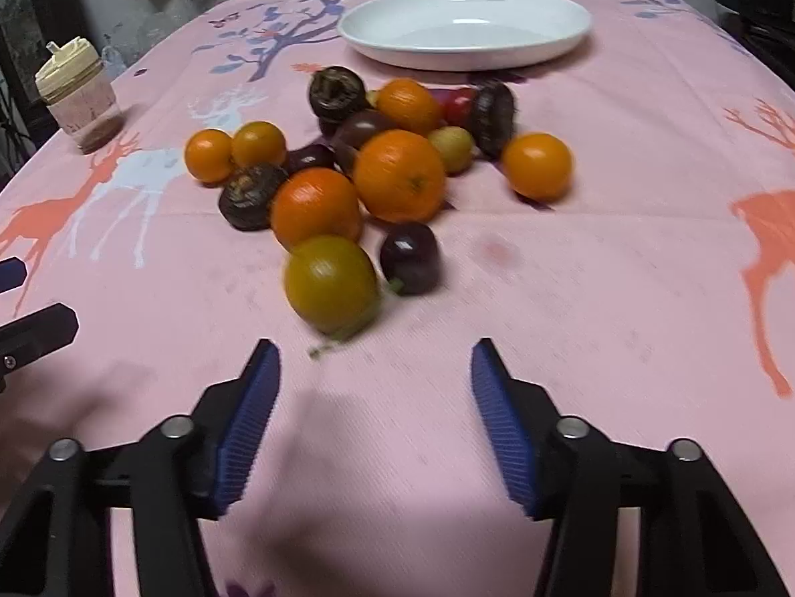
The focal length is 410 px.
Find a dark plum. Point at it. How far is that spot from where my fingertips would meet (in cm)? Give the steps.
Where the fingertips would meet: pixel (380, 356), depth ~ 12.9 cm
Dark plum: pixel (410, 256), depth ~ 16.3 cm
Forward = object depth - fingertip depth = 16.3 - 12.9 = 3.4 cm
Right of the fingertips ~ 1.2 cm
Down from the fingertips ~ -3.1 cm
Straight-line distance = sqrt(forward**2 + right**2 + down**2) = sqrt(3.4**2 + 1.2**2 + (-3.1)**2) = 4.8 cm
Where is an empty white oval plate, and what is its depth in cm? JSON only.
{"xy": [465, 29], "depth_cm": 39.4}
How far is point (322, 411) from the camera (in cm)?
14.1
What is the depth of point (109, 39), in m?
1.319
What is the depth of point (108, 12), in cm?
122.6
